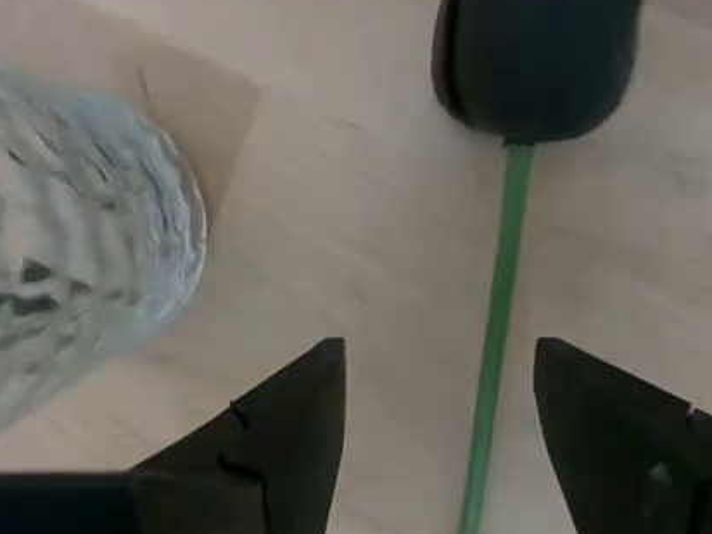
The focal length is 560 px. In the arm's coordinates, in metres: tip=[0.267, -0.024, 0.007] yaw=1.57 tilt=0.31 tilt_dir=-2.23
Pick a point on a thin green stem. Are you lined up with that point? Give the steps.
Thin green stem: at (495, 348)
Spot straight below the gripper: (450, 335)
Error right in the picture ≈ 0.010 m
Error up in the picture ≈ -0.002 m
Picture right, in the arm's axes = (cos(yaw), sin(yaw)) = (cos(1.57), sin(1.57)) = (0.001, 1.000)
Picture up, in the arm's axes = (-sin(yaw), cos(yaw)) = (-1.000, 0.001)
Move = error right × picture right + error up × picture up = 0.010 × (0.001, 1.000) + (-0.002) × (-1.000, 0.001) = (0.002, 0.010) m
New position = tip + move = (0.267, -0.024) + (0.002, 0.010) = (0.269, -0.014) m
Length of the move = √(0.002² + 0.010²) = 0.010 m
Lined up (within 0.02 m)? 0.010 < 0.02, so yes
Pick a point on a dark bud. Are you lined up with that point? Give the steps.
Dark bud: at (538, 28)
Spot straight below the gripper: (450, 335)
Error right in the picture ≈ 0.016 m
Error up in the picture ≈ 0.061 m
Picture right, in the arm's axes = (cos(yaw), sin(yaw)) = (cos(1.57), sin(1.57)) = (0.001, 1.000)
Picture up, in the arm's axes = (-sin(yaw), cos(yaw)) = (-1.000, 0.001)
Move = error right × picture right + error up × picture up = 0.016 × (0.001, 1.000) + 0.061 × (-1.000, 0.001) = (-0.061, 0.016) m
New position = tip + move = (0.267, -0.024) + (-0.061, 0.016) = (0.206, -0.008) m
Length of the move = √((-0.061)² + 0.016²) = 0.063 m
Lined up (within 0.02 m)? 0.063 ≥ 0.02, so no
